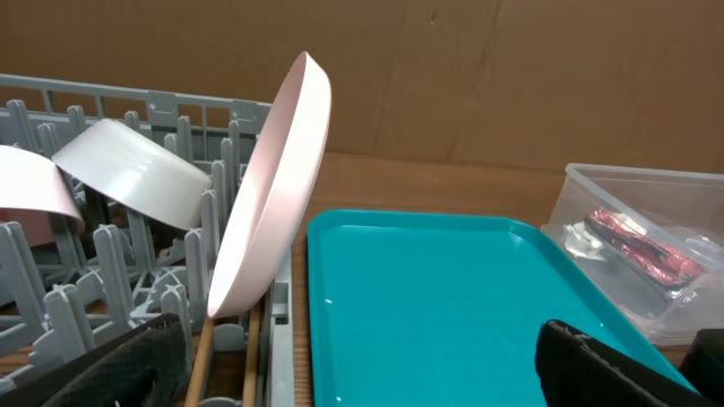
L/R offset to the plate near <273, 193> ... Left: 4.0 centimetres
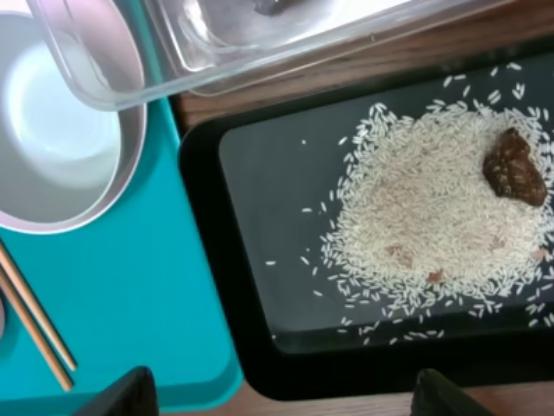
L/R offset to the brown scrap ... Right: 12.8 centimetres
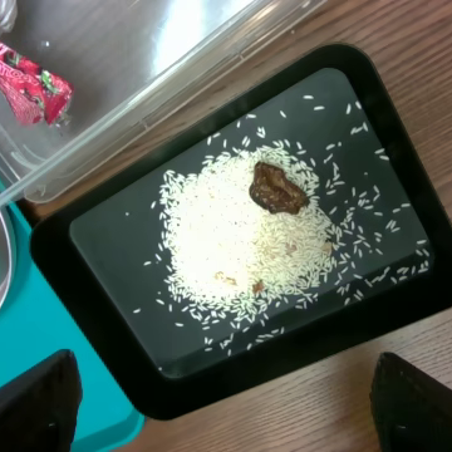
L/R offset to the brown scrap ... Right: 3.7 centimetres
